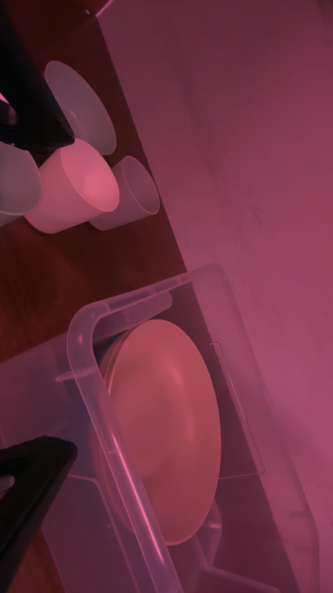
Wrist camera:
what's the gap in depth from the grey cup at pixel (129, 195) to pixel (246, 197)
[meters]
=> approx. 0.201 m
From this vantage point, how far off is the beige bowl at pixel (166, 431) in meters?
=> approx. 0.364 m
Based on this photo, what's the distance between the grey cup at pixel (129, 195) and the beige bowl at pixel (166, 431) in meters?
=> approx. 0.285 m
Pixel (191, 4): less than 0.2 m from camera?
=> no
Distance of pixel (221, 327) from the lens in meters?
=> approx. 0.390 m
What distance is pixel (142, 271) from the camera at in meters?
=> approx. 0.483 m
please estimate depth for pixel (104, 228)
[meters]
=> approx. 0.416 m
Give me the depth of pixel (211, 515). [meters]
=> approx. 0.435 m
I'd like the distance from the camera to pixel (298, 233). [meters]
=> approx. 0.524 m
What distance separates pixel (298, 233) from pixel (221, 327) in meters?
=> approx. 0.258 m
